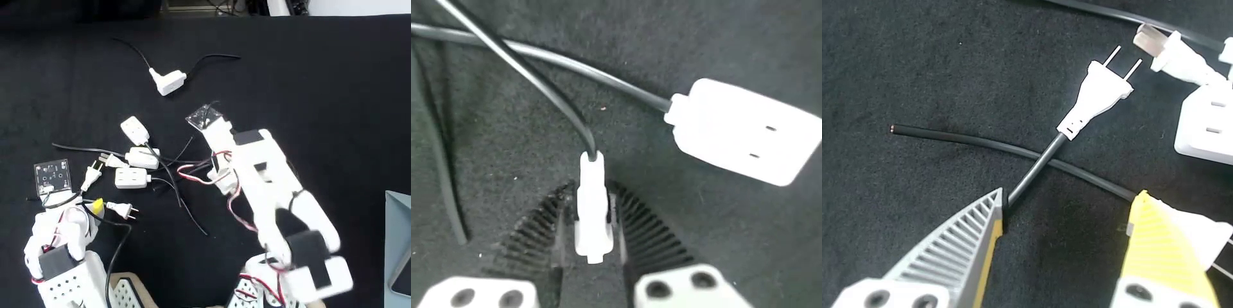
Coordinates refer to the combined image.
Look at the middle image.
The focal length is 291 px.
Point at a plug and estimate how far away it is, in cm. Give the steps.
Location: (593, 205)
Edge pixels: (577, 207), (608, 207)
Apparent size = 608 - 577 = 31 px
True size ≈ 1.3 cm
Distance = focal length · true size / apparent size = 291 · 1.3 / 31 = 12.2 cm
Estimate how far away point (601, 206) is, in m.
0.116
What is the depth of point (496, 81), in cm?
11.9
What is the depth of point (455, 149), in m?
0.132
